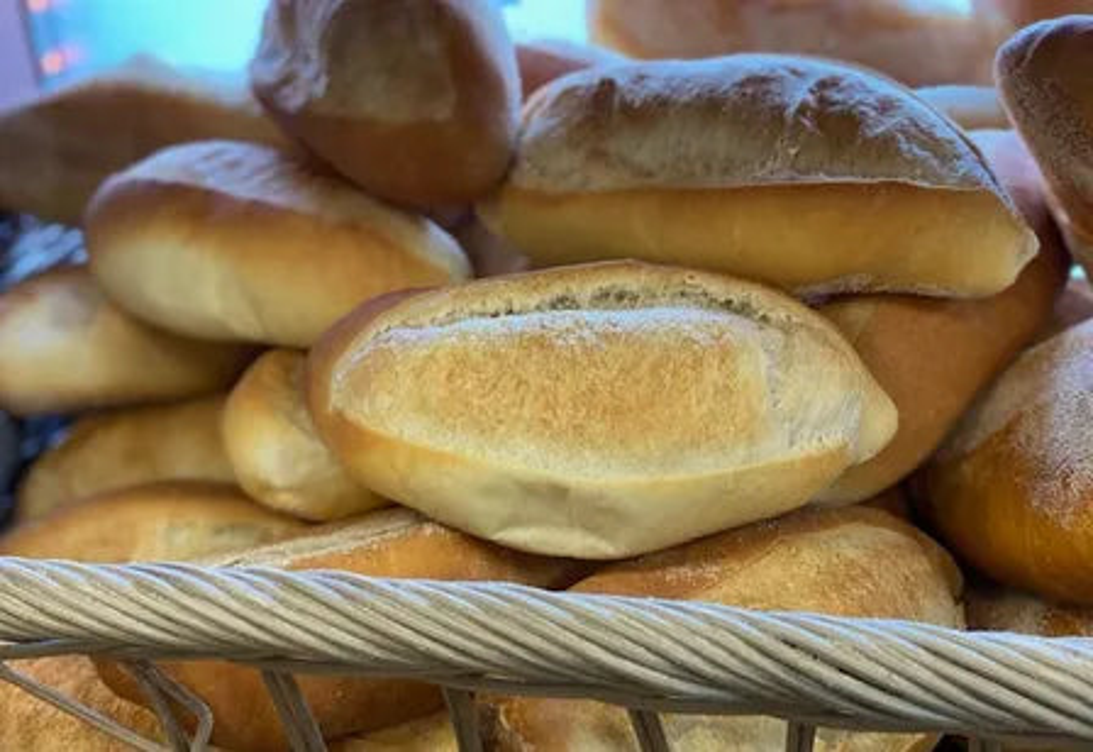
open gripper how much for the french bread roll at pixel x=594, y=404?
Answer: around 7.7 cm
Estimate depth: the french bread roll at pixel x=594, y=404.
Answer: around 55.1 cm
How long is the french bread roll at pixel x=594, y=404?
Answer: around 15.5 cm
